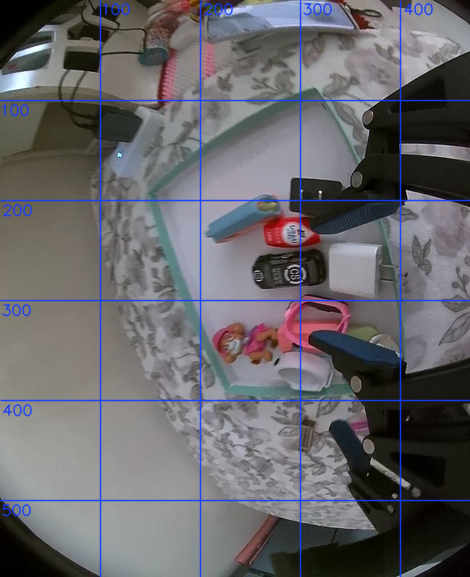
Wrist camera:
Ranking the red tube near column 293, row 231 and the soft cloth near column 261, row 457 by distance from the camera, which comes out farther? the soft cloth
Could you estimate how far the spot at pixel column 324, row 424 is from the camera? approx. 0.266 m
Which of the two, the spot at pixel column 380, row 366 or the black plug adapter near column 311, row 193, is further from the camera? the black plug adapter near column 311, row 193
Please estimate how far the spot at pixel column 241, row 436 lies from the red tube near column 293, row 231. approx. 0.399 m
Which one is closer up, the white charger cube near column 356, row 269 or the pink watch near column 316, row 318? the white charger cube
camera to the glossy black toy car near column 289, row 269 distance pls approx. 0.193 m
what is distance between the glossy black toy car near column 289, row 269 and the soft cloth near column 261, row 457 approx. 0.421 m
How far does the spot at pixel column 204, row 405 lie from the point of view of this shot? approx. 0.370 m
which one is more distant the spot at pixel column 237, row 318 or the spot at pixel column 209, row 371 the spot at pixel column 209, row 371
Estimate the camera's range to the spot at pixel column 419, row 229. approx. 0.154 m
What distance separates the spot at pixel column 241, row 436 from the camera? approx. 0.368 m
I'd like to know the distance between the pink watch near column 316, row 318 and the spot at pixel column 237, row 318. approx. 0.099 m
